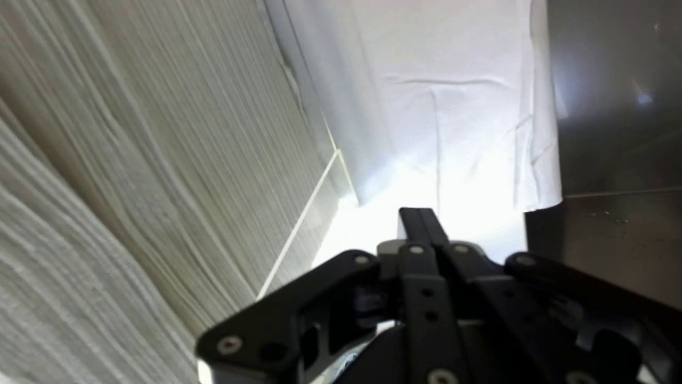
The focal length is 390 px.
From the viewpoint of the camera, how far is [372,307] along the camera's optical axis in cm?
12.3

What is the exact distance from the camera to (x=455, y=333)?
0.082 meters

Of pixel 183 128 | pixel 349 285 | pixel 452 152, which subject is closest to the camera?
pixel 349 285

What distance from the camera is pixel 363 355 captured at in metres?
0.086

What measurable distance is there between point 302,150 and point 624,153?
0.324 m

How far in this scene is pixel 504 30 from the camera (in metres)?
0.170

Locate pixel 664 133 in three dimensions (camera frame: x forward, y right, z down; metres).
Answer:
(0.352, 0.287, -0.054)

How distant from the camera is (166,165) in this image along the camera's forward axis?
13.9 cm

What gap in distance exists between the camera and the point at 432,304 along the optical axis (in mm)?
93

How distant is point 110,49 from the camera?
0.123 m

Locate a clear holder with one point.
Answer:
[299, 224]

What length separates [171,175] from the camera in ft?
0.461

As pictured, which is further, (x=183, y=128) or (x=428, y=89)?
(x=428, y=89)

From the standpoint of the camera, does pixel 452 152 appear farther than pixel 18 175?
Yes

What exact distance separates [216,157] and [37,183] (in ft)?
0.225

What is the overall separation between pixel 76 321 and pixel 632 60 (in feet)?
1.334

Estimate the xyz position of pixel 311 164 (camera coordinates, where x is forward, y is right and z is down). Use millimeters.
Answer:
(233, -20, -18)

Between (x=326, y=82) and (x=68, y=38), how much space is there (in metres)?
0.122
